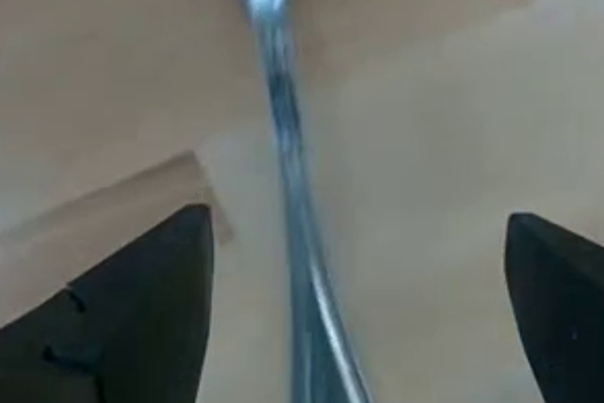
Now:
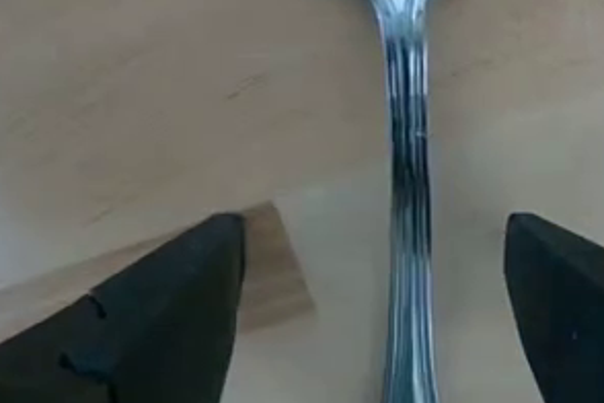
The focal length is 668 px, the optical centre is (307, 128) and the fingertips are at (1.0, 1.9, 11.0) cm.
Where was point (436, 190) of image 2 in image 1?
[309, 139]
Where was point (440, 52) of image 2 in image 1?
[302, 27]
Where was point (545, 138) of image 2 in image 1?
[394, 85]
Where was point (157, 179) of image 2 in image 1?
[101, 139]
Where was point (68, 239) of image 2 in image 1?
[40, 191]
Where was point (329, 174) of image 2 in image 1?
[231, 123]
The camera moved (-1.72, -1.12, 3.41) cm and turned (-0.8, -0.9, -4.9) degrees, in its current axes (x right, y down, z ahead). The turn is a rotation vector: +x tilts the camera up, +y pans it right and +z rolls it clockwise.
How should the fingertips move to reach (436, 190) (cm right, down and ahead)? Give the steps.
Match in image 1: (309, 139)
Lens distortion: small
With the camera's turn undone = (309, 139) rotated by (0.8, 0.9, 4.9) degrees = (319, 130)
Shift in x = 319 - 436 = -117 px
Pixels from centre = 319 - 307 = 12 px
Depth = (focal length * move right - pixels from centre * move ahead) / shift = (668 * (-1.72) - 12 * 3.41) / (-117) = (-1148.96 - 40.92) / (-117) = -1189.88 / (-117) = 10.2 cm
Right of the camera = (x - centre x) * depth / focal length = (436 - 307) * 10.2 / 668 = 2.0 cm
Down from the camera = (y - centre y) * depth / focal length = (190 - 128) * 10.2 / 668 = 0.9 cm
From the fingertips = (right, down, depth) - fingertips = (2.0, 0.9, 10.2) - (1.0, 1.9, 11.0) = (1.0, -1.0, -0.8) cm
Would the fingertips close on that exact spot? maybe
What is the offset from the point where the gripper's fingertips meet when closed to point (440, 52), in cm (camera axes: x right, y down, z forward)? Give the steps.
Match in image 1: (302, 27)
Lens distortion: small
With the camera's turn undone = (302, 27) rotated by (0.8, 0.9, 4.9) degrees = (322, 18)
Shift in x = 322 - 440 = -118 px
Pixels from centre = 322 - 307 = 15 px
Depth = (focal length * move right - pixels from centre * move ahead) / shift = (668 * (-1.72) - 15 * 3.41) / (-118) = (-1148.96 - 51.15) / (-118) = -1200.11 / (-118) = 10.2 cm
Right of the camera = (x - centre x) * depth / focal length = (440 - 307) * 10.2 / 668 = 2.0 cm
Down from the camera = (y - centre y) * depth / focal length = (52 - 128) * 10.2 / 668 = -1.2 cm
From the fingertips = (right, down, depth) - fingertips = (2.0, -1.2, 10.2) - (1.0, 1.9, 11.0) = (1.0, -3.1, -0.8) cm
Would the fingertips close on that exact spot? no
